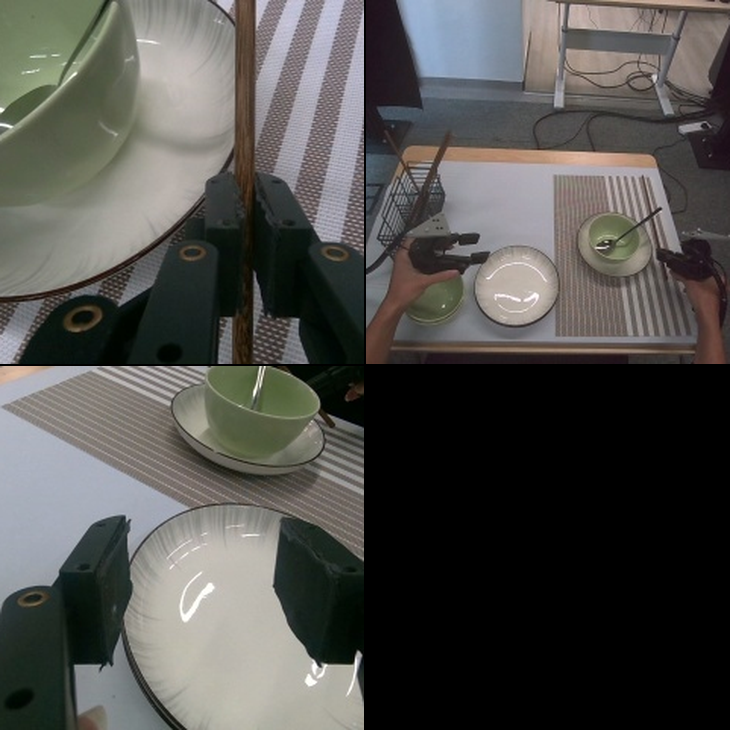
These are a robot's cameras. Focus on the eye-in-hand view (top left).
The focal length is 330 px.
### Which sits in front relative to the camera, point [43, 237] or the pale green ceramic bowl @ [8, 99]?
point [43, 237]

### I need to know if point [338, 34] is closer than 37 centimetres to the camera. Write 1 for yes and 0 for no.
1

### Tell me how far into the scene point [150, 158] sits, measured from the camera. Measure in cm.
approx. 16.1 centimetres

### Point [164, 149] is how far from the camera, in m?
approx. 0.161 metres

